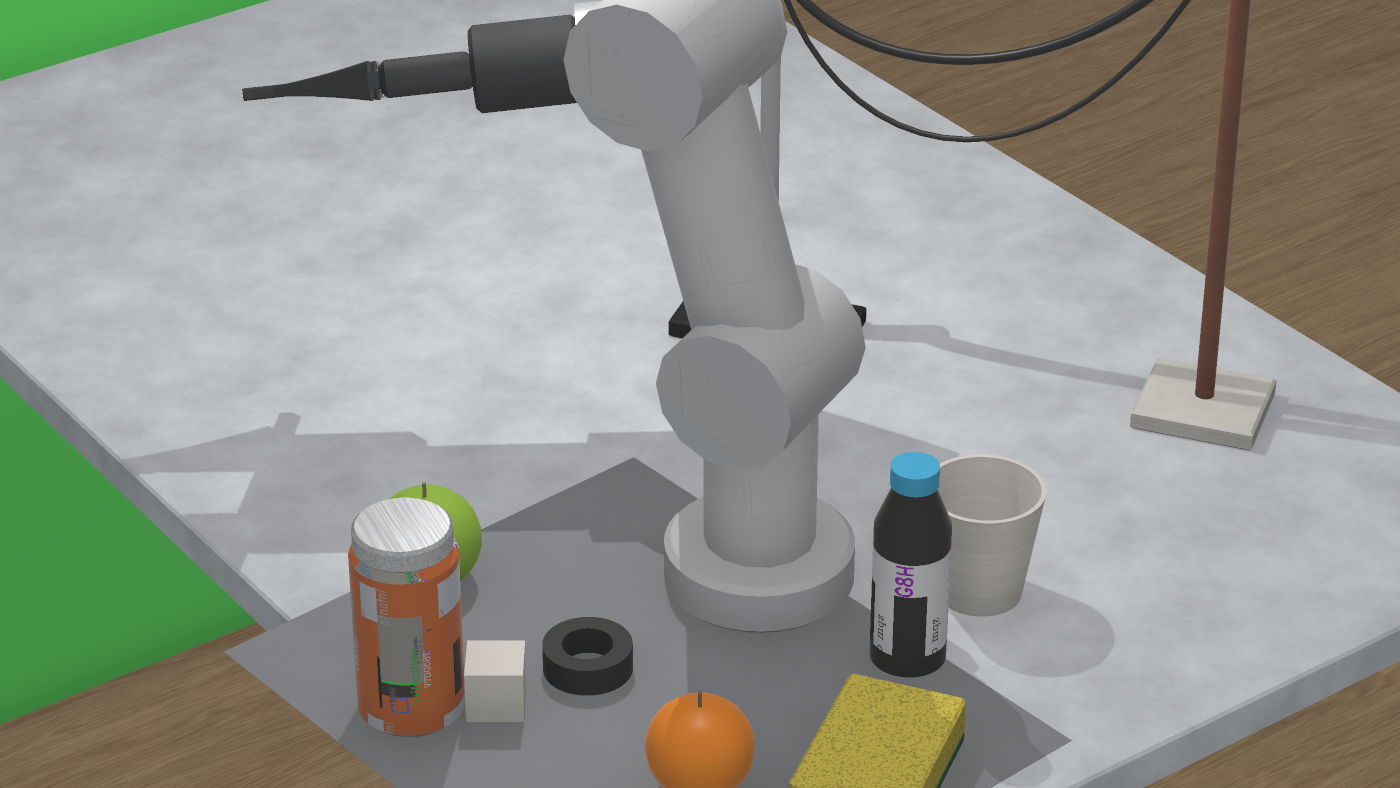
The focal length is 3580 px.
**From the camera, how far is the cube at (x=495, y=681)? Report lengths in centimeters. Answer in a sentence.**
The camera sees the cube at (x=495, y=681) at a depth of 216 cm.

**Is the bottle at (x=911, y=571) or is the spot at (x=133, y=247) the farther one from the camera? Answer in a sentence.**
Of the bottle at (x=911, y=571) and the spot at (x=133, y=247), the camera is farther from the spot at (x=133, y=247).

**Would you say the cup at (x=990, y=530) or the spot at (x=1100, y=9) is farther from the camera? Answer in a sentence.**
Comparing the cup at (x=990, y=530) with the spot at (x=1100, y=9), the object at greater depth is the spot at (x=1100, y=9).

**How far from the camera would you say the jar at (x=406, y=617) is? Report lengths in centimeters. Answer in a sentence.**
The z-distance from the camera to the jar at (x=406, y=617) is 211 cm.

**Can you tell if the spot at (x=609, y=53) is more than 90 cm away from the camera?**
Yes

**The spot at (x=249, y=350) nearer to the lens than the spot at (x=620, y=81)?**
No

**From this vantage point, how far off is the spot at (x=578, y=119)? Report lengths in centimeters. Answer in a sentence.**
Along the camera's viewing axis, the spot at (x=578, y=119) is 283 cm out.

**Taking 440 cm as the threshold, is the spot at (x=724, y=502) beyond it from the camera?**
No

